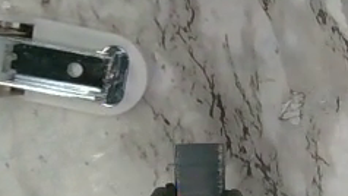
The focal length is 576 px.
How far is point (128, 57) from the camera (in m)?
0.184
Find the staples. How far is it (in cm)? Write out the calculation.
Location: (196, 173)
Endpoints: (176, 182), (224, 182)
Size in pixels = 224 - 176 = 48 px
True size ~ 1.2 cm
Distance from the camera = focal length * true size / size in pixels = 576 * 1.2 / 48 = 14.4 cm
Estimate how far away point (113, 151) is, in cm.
20.0
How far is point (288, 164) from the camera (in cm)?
20.1
